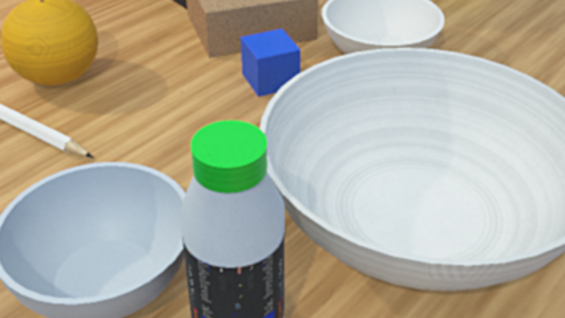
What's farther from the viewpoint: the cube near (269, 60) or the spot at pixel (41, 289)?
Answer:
The cube near (269, 60).
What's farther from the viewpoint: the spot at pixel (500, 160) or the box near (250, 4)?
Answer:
The box near (250, 4).
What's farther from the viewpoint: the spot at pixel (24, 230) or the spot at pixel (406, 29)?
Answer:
The spot at pixel (406, 29).
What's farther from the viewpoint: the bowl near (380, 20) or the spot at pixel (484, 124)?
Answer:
The bowl near (380, 20).
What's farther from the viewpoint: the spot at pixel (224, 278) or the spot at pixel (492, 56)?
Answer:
The spot at pixel (492, 56).
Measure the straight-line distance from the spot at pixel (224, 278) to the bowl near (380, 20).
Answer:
Approx. 33.9 cm.
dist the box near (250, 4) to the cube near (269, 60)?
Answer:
Approx. 6.6 cm.
